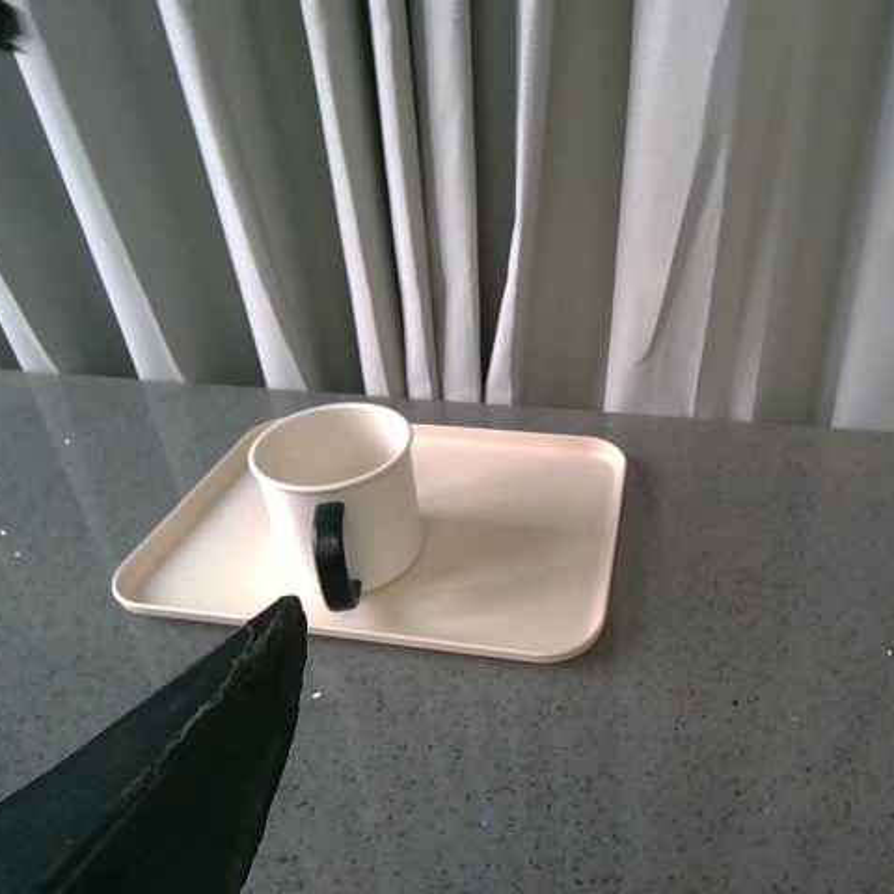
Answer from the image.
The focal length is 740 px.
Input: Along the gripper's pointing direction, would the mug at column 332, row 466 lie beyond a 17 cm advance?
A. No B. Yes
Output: B. Yes
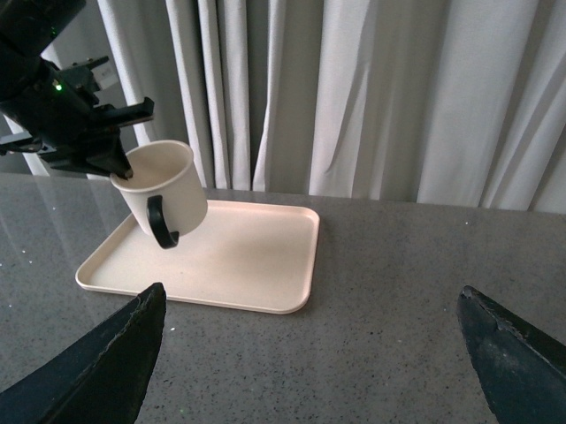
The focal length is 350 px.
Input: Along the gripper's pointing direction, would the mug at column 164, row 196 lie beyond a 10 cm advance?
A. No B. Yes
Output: B. Yes
